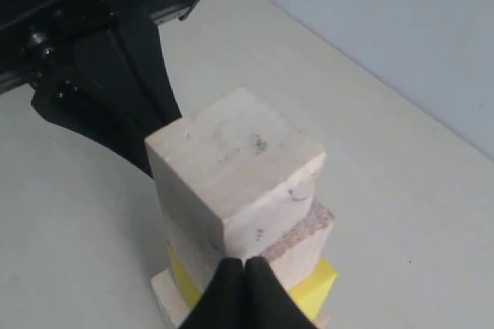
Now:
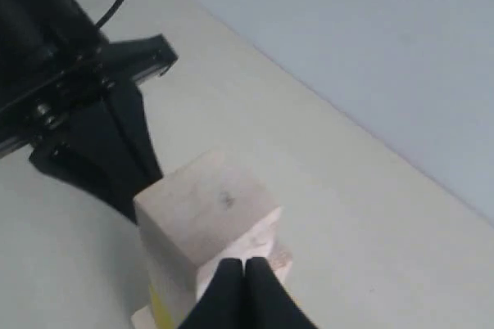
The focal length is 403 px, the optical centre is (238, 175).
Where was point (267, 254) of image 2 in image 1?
[305, 214]
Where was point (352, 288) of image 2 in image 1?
[386, 259]
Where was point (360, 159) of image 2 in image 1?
[397, 122]
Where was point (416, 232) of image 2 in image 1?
[459, 201]
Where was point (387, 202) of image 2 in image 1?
[427, 169]
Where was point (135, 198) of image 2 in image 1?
[147, 140]
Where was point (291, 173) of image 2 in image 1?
[321, 136]
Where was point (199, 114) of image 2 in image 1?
[223, 73]
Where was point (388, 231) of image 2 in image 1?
[427, 199]
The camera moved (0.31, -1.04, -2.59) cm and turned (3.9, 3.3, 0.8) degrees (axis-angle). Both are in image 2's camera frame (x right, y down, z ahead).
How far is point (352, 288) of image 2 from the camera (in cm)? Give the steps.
Same point in image 1: (386, 259)
Lens distortion: small
Without the rotation = (386, 259) rotated by (-3.9, -3.3, -0.8) degrees = (364, 284)
Disparity in x = 364 - 352 = 12 px
Pixels from centre = 364 - 238 = 126 px
Depth = (focal length × move right - pixels from centre × move ahead) / disparity = (403 × 0.31 - 126 × (-2.59)) / 12 = (124.93 - (-326.34)) / 12 = 451.27 / 12 = 37.6 cm
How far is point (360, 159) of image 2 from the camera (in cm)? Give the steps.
Same point in image 1: (397, 122)
Lens distortion: small
Without the rotation = (397, 122) rotated by (-3.9, -3.3, -0.8) degrees = (369, 149)
Disparity in y = 149 - 159 = -10 px
Pixels from centre = 149 - 175 = -26 px
Depth = (focal length × move down - pixels from centre × move ahead) / disparity = (403 × (-1.04) - (-26) × (-2.59)) / (-10) = (-419.12 - 67.34) / (-10) = -486.46 / (-10) = 48.6 cm
